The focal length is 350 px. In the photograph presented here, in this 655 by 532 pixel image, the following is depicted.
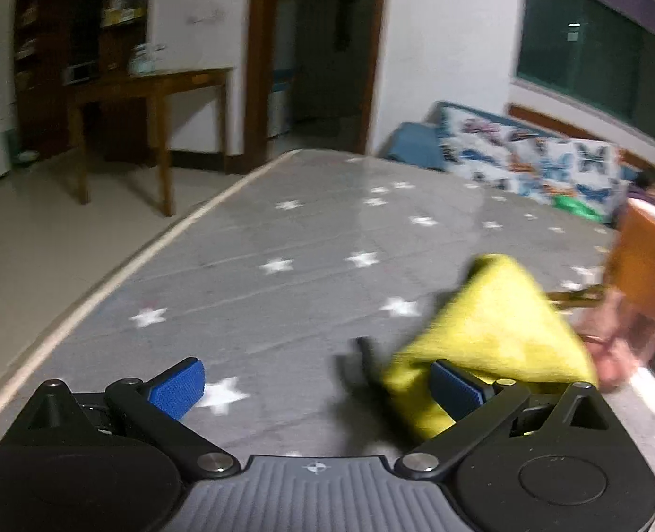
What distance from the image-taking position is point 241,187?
0.446 meters

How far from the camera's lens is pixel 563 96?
1.961m

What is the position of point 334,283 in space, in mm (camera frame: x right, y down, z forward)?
(6, 14, 287)

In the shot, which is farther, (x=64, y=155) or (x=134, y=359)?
(x=64, y=155)

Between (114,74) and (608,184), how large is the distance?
3629 mm

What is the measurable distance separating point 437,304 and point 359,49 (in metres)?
3.886

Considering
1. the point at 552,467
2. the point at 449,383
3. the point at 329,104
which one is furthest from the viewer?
the point at 329,104

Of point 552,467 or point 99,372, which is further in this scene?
point 99,372

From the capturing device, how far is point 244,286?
0.272 m

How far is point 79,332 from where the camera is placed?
20.4cm

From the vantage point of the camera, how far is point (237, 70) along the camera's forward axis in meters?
2.026

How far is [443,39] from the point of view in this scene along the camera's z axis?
1657mm

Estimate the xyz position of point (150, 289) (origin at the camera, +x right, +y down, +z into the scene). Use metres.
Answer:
(-0.140, 0.018, 0.255)

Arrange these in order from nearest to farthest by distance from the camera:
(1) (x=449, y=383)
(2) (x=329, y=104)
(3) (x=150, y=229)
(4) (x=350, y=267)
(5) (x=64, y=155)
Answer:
(1) (x=449, y=383) → (4) (x=350, y=267) → (3) (x=150, y=229) → (5) (x=64, y=155) → (2) (x=329, y=104)

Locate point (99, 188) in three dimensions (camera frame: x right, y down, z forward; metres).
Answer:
(-1.587, -0.554, 2.046)

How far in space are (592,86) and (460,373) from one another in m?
3.217

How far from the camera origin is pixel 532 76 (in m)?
2.138

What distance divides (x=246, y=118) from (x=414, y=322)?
89.76 inches

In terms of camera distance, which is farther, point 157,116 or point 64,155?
point 64,155

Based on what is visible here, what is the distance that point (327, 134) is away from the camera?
3545 millimetres

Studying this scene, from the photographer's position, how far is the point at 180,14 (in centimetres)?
187.4

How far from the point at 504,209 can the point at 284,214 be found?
13.17 inches

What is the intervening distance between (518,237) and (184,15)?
2599 mm
